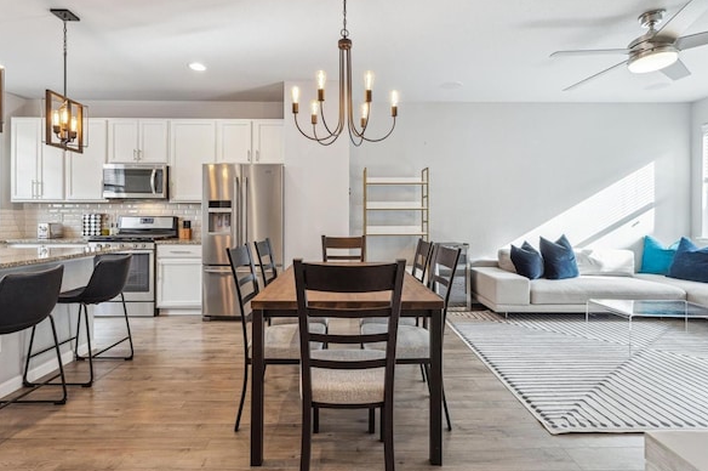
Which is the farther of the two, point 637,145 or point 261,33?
point 637,145

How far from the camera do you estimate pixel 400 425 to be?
225cm

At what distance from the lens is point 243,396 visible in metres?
2.22

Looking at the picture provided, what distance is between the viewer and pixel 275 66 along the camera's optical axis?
13.6ft

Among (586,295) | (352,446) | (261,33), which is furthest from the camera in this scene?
(586,295)

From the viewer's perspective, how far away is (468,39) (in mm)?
3558

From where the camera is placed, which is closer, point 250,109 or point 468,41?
point 468,41

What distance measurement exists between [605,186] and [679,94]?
4.45 ft

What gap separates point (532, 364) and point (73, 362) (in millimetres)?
3625

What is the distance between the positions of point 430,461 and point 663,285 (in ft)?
13.2

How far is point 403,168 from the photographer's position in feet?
18.0

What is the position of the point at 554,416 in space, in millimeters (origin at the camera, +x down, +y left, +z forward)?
(1015, -1123, 2320)

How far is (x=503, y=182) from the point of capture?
5.56 metres

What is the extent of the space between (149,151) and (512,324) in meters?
4.65

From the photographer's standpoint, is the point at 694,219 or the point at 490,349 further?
the point at 694,219

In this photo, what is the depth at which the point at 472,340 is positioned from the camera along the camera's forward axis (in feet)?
12.4

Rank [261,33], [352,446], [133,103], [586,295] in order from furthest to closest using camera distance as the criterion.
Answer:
[133,103] → [586,295] → [261,33] → [352,446]

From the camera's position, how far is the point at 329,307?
164cm

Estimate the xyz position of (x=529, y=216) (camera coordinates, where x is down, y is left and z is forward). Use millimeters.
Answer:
(-255, -2363, 5562)

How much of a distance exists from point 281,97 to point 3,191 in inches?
140

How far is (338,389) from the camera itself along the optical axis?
1622 millimetres

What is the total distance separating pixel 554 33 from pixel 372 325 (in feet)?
9.52

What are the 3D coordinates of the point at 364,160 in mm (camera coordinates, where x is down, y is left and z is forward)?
(-1001, -135, 5475)
